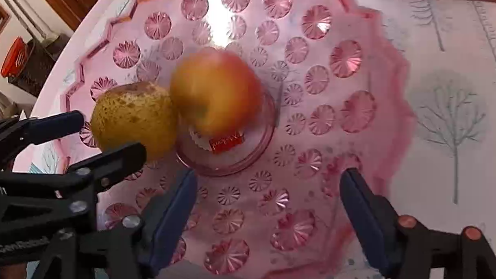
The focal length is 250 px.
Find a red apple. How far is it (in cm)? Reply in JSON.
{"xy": [216, 92], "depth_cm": 16.2}
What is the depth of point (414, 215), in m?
0.156
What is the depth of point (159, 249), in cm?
6.3
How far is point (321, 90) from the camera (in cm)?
18.6
